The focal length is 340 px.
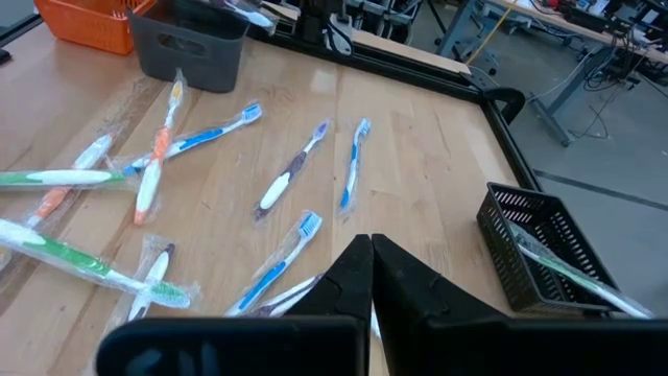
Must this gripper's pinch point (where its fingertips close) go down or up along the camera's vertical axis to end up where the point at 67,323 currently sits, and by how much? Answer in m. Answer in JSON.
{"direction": "down", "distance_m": 0.076}

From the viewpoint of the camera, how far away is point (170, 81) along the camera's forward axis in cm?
45.3

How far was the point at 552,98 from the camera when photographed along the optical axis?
304.3cm

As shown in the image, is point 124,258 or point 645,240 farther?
point 645,240

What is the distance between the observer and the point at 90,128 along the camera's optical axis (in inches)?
14.16

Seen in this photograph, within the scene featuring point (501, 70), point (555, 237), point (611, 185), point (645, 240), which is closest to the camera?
point (555, 237)

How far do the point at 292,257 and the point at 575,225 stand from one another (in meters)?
0.34

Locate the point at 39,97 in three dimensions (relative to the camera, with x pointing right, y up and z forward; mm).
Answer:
(-327, 101, 368)

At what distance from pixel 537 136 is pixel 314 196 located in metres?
2.75

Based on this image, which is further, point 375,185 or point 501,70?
point 501,70

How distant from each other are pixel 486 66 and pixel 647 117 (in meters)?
2.04

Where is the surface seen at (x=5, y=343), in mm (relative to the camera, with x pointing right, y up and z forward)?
(-218, -101, 222)

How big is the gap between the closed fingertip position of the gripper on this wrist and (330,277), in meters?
0.04

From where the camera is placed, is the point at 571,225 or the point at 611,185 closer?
the point at 571,225

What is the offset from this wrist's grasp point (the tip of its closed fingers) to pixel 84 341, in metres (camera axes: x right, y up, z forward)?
(-0.187, -0.087, 0.125)

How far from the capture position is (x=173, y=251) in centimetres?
29.4

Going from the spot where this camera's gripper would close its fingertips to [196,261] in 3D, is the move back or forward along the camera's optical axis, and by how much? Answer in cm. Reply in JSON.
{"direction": "forward", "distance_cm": 18.7}

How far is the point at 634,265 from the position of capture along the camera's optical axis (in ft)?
6.15

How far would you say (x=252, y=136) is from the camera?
425 mm

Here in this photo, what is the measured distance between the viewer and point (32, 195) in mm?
291

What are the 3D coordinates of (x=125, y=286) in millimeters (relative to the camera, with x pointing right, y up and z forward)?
(-159, -73, 252)

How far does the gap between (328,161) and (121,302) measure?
266mm

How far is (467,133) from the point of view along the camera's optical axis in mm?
590

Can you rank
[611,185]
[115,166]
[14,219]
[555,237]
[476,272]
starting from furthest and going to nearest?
[611,185] → [555,237] → [476,272] → [115,166] → [14,219]

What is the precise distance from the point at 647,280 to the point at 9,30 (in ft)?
8.59

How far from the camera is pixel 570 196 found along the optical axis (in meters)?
2.19

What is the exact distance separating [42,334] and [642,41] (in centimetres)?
306.3
